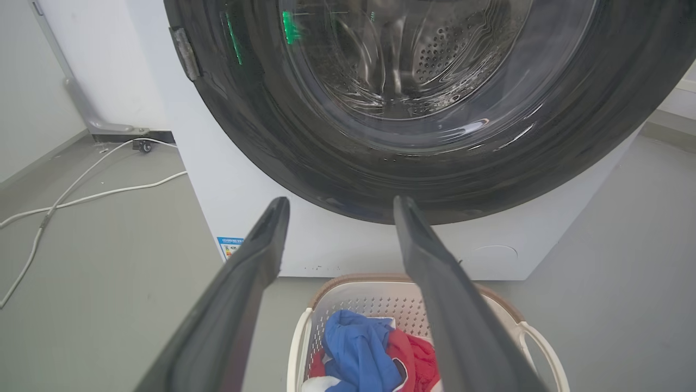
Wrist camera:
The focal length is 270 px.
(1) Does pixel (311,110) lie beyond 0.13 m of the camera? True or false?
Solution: True.
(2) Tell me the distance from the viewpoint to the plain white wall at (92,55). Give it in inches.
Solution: Around 31.7 in.
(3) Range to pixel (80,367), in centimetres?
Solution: Somewhere near 42.1 cm.
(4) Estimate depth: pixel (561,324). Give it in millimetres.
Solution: Maybe 499 mm.
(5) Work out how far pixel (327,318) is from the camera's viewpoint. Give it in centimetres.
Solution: Around 38.3 cm.
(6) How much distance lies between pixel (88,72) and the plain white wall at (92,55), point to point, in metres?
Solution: I'd say 0.069 m.
